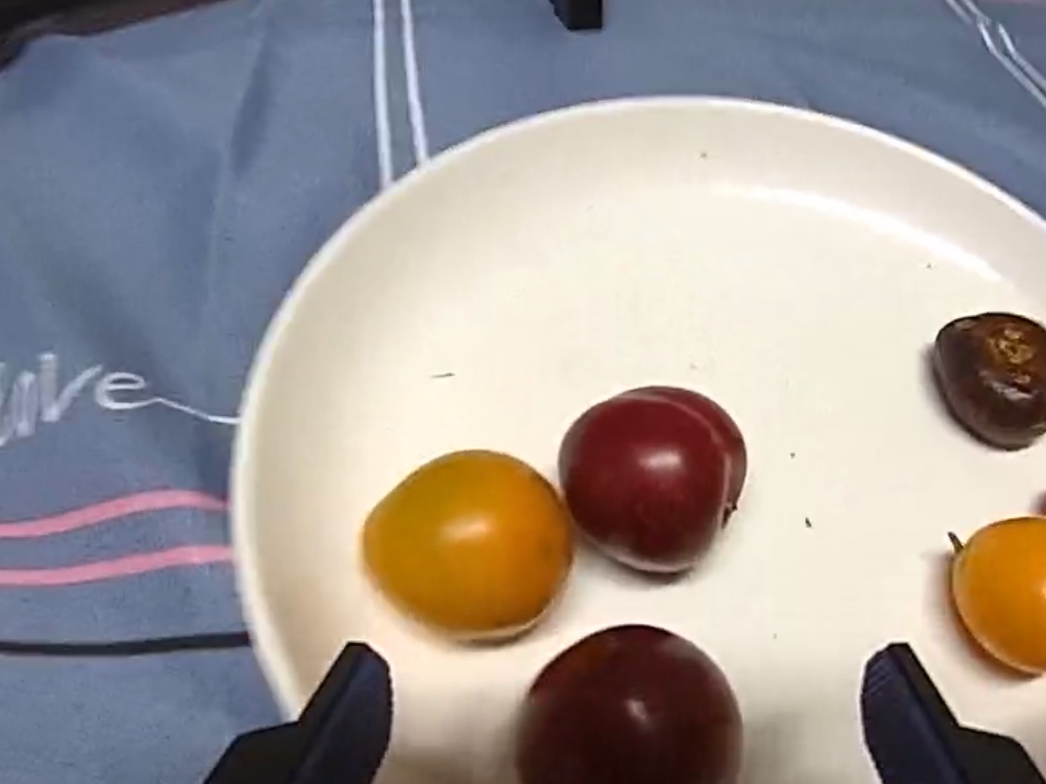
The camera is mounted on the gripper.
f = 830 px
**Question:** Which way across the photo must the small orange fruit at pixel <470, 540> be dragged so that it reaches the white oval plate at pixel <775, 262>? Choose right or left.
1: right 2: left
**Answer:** 1

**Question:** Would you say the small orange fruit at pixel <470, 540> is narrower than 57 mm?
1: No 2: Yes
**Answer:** 2

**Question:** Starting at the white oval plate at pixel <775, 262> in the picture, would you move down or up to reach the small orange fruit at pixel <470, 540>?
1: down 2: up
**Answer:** 1

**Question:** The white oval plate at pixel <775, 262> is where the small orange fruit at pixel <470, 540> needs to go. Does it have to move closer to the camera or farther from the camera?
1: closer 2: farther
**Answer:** 2

